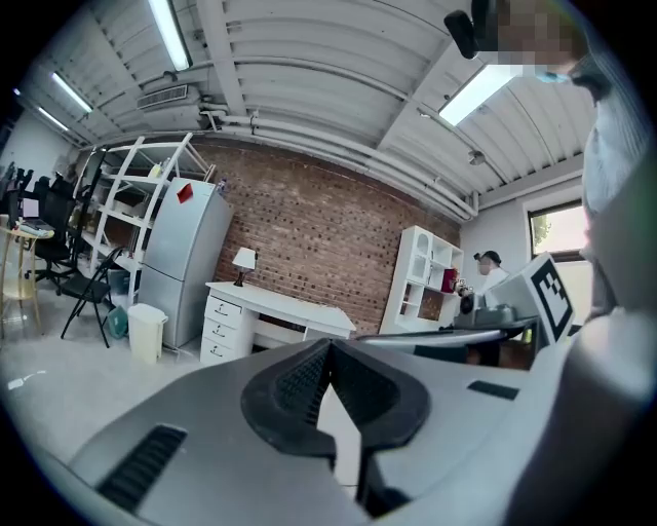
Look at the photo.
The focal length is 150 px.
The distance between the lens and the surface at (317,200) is 188.0 cm.
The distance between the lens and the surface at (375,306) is 191.9 cm.
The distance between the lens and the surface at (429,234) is 177.1 cm.
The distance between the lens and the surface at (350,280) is 188.1 cm.
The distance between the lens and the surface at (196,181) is 104.3 cm.
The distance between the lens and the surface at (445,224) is 226.4 cm.
